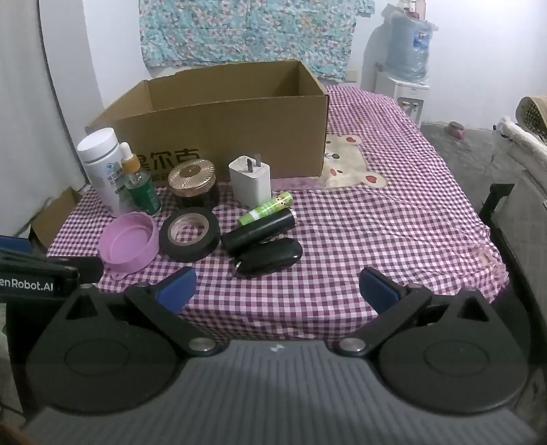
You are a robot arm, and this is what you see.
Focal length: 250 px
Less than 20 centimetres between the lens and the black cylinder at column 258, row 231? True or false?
false
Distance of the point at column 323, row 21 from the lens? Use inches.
roughly 43.2 inches
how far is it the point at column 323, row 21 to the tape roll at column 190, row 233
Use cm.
roughly 144.5 centimetres
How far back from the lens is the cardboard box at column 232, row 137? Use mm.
roughly 288 millimetres
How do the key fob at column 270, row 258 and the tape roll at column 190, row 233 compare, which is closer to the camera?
the key fob
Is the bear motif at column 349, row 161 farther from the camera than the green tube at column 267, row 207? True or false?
true
